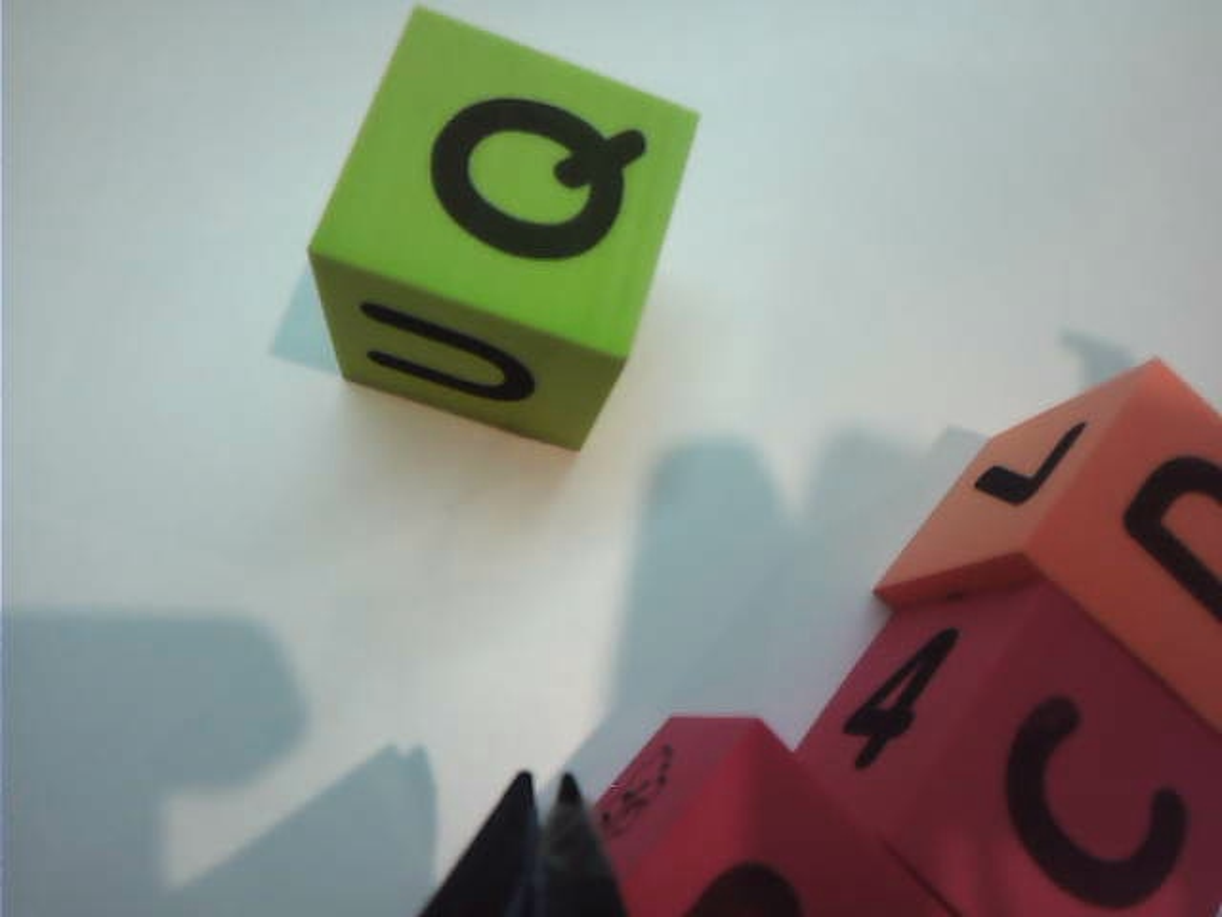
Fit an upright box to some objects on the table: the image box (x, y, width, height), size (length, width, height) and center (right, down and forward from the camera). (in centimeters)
green letter cube: [309, 10, 388, 439]; [5.2, 5.1, 5.0]; [-2.1, -3.8, 16.7] cm

